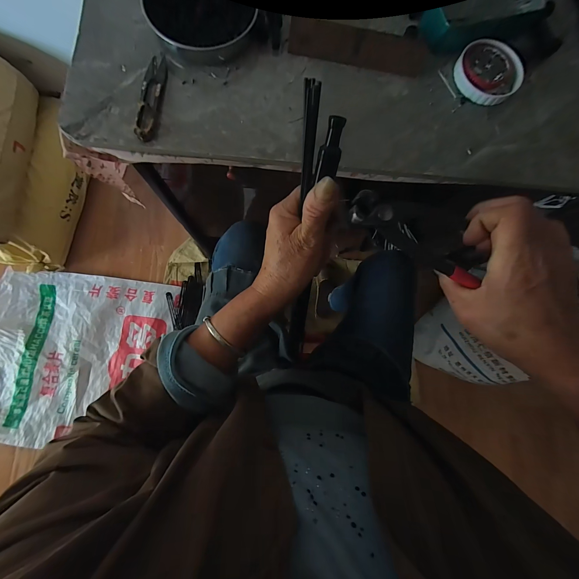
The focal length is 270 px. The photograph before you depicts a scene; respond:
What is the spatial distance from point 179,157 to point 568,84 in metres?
0.569

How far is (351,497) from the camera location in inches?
7.80

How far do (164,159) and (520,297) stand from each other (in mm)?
400

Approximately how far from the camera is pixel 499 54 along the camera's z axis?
38.9 cm

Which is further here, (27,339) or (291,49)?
(27,339)

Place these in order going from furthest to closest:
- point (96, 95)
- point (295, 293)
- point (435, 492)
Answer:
point (96, 95)
point (295, 293)
point (435, 492)

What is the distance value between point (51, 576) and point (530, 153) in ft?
1.944

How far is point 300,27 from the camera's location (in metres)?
0.359

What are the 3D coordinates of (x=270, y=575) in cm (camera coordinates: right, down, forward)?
(-1.0, 15.3, 14.6)

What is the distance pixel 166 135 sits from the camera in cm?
33.8

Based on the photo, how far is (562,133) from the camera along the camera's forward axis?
386mm

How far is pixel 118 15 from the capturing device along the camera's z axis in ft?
1.197

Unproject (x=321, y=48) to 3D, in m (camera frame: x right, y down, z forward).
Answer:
(0.043, -0.325, 0.367)

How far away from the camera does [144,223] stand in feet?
3.653

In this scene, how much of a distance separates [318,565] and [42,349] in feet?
4.132

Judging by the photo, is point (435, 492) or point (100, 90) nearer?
point (435, 492)

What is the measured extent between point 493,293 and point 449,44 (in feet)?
1.318

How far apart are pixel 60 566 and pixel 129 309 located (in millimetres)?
1074

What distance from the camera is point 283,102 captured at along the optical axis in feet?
1.185

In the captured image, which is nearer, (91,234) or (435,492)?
(435,492)

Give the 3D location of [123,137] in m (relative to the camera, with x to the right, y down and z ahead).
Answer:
(-0.206, -0.188, 0.337)

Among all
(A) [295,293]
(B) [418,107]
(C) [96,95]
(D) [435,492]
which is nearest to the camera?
(D) [435,492]

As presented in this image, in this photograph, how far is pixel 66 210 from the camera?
1.009 meters
